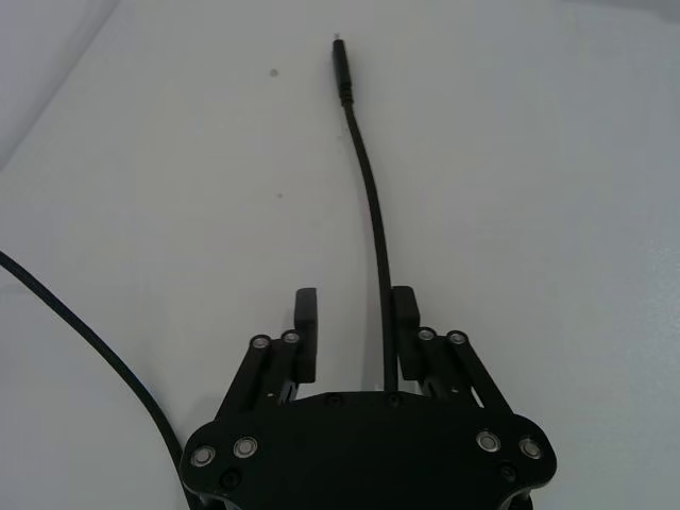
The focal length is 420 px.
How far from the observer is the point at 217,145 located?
26.7cm

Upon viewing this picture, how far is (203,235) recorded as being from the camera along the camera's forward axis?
24.9cm

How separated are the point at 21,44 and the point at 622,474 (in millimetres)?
445

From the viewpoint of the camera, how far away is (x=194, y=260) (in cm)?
24.5

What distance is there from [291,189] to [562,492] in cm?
19.5

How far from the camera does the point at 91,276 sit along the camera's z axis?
257 millimetres

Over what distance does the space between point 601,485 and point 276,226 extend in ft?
0.63

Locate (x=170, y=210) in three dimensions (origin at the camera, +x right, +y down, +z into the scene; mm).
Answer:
(-105, -29, 259)

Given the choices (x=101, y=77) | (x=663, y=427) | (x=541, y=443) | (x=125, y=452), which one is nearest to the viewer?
(x=541, y=443)

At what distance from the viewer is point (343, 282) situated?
21.8 centimetres

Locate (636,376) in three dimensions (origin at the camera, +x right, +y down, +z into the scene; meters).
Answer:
(0.124, 0.050, 0.172)

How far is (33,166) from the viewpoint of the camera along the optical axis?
293mm

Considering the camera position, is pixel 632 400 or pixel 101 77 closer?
pixel 632 400

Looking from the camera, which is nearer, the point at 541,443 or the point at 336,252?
the point at 541,443

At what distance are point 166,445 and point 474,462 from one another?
0.17 meters

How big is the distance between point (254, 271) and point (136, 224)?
0.09m

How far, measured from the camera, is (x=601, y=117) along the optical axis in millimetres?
214

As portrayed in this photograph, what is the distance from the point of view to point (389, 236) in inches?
8.62

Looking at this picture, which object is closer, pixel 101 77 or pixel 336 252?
pixel 336 252

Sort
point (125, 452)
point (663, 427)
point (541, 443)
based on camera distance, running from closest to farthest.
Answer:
point (541, 443) → point (663, 427) → point (125, 452)

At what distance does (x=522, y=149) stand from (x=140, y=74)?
0.27 meters

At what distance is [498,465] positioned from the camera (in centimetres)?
9.7

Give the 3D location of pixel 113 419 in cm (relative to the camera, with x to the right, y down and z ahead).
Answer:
(-12.3, 8.9, 22.6)
